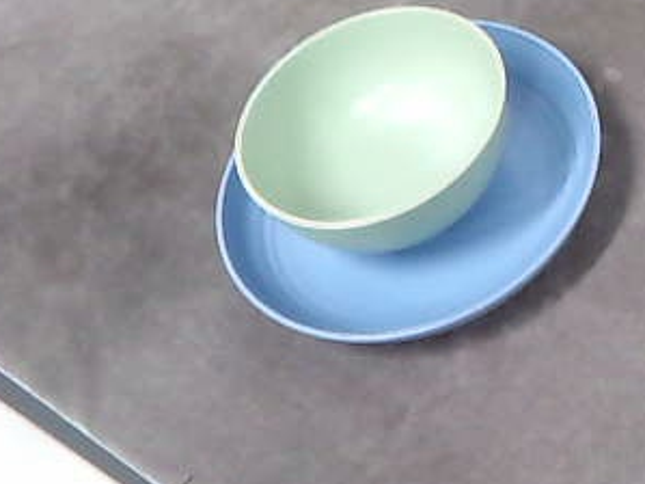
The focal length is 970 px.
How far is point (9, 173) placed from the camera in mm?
634

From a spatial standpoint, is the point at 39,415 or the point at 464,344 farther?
the point at 39,415

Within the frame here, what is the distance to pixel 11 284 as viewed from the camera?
0.576m

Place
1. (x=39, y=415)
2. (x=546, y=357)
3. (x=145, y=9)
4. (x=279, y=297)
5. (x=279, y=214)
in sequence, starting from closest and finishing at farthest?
(x=546, y=357) < (x=279, y=214) < (x=279, y=297) < (x=39, y=415) < (x=145, y=9)

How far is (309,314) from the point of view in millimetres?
471

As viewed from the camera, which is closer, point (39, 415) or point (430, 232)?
point (430, 232)

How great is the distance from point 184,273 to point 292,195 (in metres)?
0.083

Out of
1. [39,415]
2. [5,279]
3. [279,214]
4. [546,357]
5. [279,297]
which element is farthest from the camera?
[5,279]

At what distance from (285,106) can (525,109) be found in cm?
12.3

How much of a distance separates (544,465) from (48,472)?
0.806 feet

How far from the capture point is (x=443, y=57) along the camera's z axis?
49.5 cm

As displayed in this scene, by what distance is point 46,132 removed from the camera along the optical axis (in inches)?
25.39

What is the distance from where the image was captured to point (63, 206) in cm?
59.9

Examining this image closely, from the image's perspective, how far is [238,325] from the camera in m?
0.500

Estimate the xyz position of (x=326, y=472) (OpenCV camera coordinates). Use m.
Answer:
(0.002, 0.103, 0.430)

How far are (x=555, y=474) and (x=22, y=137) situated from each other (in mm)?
417

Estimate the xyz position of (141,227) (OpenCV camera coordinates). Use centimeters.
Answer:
(-10.1, -0.7, 56.5)

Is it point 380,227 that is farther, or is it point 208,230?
point 208,230

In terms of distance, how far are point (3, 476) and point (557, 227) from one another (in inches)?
11.70

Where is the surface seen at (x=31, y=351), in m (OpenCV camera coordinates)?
(-0.155, 0.059, 0.541)

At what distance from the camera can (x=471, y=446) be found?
0.410 metres

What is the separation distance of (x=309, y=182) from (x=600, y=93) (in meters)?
0.157

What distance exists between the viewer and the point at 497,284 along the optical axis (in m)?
0.443
